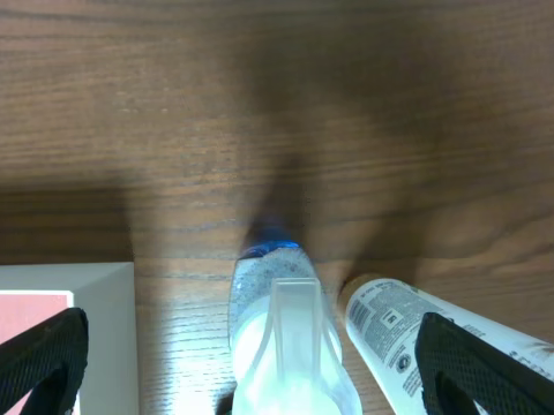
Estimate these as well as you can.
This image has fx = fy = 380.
Which is the more distant of the spot at (73, 293) and the spot at (418, 228)?
Options: the spot at (418, 228) | the spot at (73, 293)
the spot at (418, 228)
the spot at (14, 361) further from lens than the spot at (180, 304)
Options: No | Yes
No
Tell me the distance from the viewpoint to the spot at (519, 248).
Options: 0.394 m | 0.272 m
0.272 m
Give me the direct distance from the spot at (418, 228) to the spot at (317, 210).
Options: 0.071 m | 0.427 m | 0.235 m | 0.129 m
0.071 m
What's the distance from my viewpoint to the spot at (465, 34)?
Options: 0.270 m | 0.147 m
0.270 m
How far away does the spot at (317, 210) sit from the point where this was shot?
Options: 0.494 m | 0.264 m | 0.141 m
0.264 m
I want to know how far the spot at (519, 248) is from the spot at (465, 34).
Options: 0.074 m | 0.155 m
0.155 m
How distant is the spot at (73, 293) from the spot at (14, 361)?
Options: 0.061 m | 0.114 m
0.114 m
